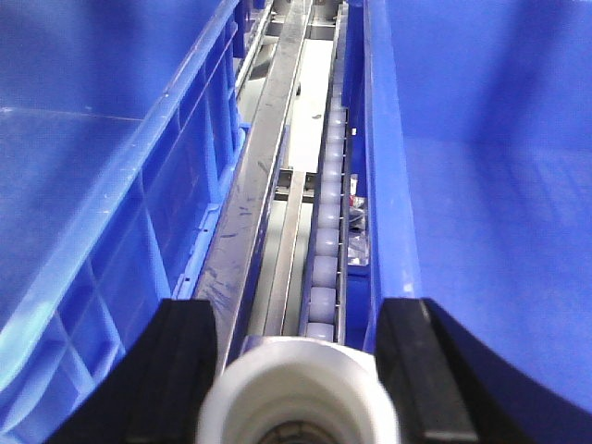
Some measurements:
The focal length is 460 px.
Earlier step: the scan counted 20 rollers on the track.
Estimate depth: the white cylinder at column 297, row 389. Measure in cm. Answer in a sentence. It's 9.4 cm away.
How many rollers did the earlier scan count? The earlier scan counted 20 rollers.
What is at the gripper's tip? A round white object with a dark center
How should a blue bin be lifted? Grip its rim firmly, keep it level
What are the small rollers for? Letting bins slide along easily
